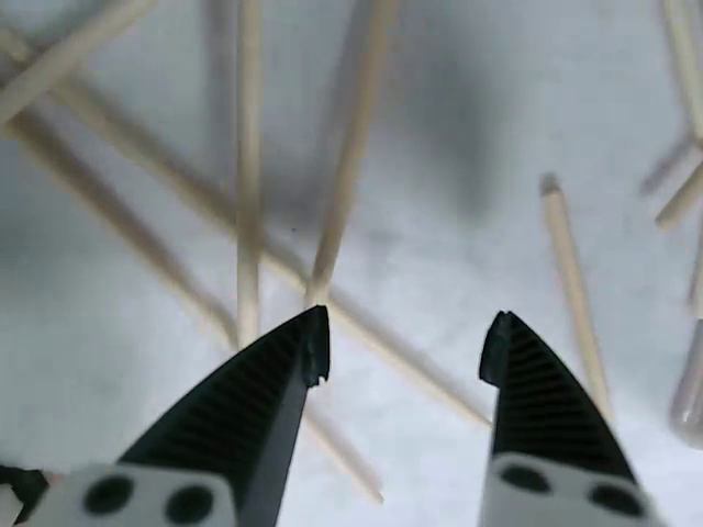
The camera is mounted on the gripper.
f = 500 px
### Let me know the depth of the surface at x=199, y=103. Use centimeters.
12.3

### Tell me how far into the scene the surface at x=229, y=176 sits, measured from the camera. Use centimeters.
13.0

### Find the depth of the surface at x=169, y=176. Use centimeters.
12.7

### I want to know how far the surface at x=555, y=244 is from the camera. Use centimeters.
15.3

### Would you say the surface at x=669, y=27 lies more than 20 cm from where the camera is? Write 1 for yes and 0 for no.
0

